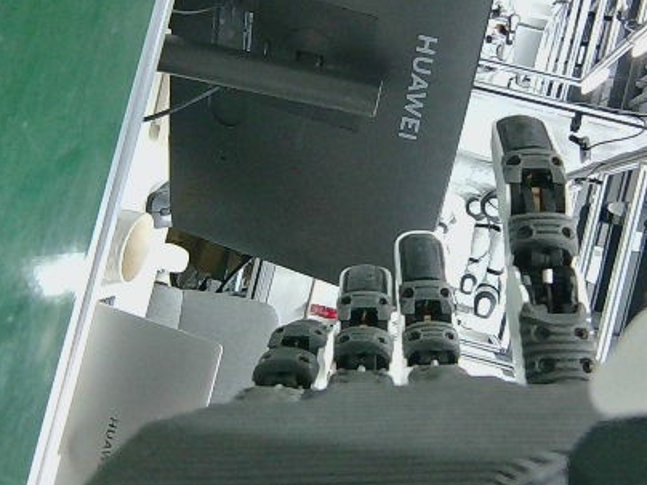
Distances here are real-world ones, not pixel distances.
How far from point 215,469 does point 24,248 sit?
0.179 m

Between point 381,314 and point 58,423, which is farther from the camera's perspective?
point 58,423

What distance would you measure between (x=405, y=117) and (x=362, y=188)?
0.307ft

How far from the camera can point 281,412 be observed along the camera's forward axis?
0.096 m

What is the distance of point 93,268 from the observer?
30.2 cm

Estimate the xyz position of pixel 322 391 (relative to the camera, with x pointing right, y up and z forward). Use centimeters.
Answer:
(0.0, -2.0, 10.2)

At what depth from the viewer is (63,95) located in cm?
24.0

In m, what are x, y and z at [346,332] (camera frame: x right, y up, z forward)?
(0.007, -0.025, 0.211)

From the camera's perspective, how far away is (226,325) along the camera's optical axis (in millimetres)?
1802

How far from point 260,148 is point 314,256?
0.448ft

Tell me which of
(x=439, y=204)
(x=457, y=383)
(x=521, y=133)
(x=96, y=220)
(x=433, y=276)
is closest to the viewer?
(x=457, y=383)

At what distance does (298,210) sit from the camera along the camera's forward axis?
0.812 meters

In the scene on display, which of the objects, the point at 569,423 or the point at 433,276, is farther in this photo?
the point at 433,276

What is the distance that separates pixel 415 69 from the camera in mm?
687

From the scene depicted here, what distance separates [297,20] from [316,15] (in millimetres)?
21

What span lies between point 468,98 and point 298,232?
0.816 feet

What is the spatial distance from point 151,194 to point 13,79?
89.7cm

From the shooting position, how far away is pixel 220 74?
658mm

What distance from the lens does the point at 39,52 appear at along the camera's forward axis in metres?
0.218

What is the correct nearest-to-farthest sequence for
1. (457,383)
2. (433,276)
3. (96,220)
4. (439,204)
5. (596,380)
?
(596,380) < (457,383) < (433,276) < (96,220) < (439,204)

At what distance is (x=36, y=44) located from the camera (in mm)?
216

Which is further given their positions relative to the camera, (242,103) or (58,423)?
(242,103)

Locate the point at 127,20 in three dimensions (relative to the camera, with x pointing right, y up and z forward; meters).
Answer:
(-0.070, 0.080, 0.269)
